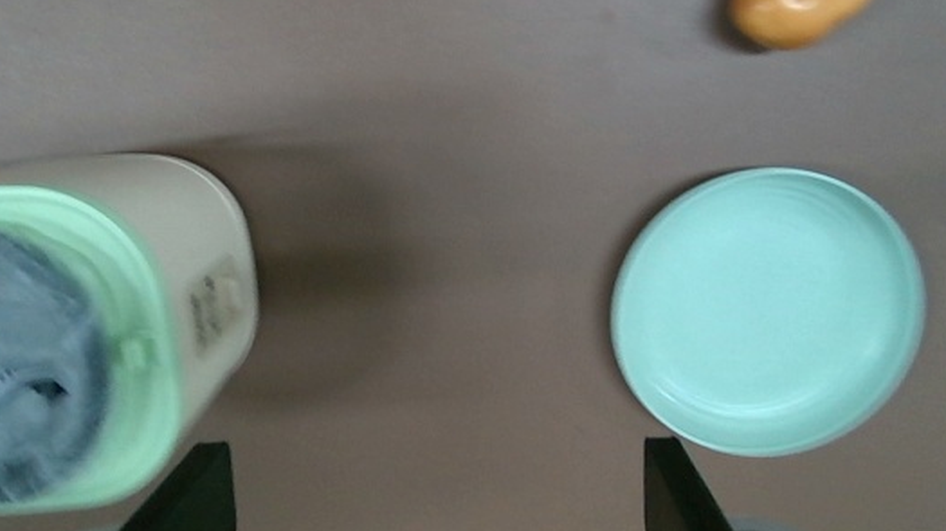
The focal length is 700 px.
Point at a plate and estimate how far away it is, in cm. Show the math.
Pixel: (766, 317)
Endpoints: (611, 311), (923, 311)
Size in pixels = 923 - 611 = 312 px
True size ~ 20.3 cm
Depth = focal length * true size / size in pixels = 700 * 20.3 / 312 = 45.5 cm
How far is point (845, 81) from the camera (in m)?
0.45
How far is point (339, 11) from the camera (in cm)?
44.4
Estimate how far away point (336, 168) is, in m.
0.46
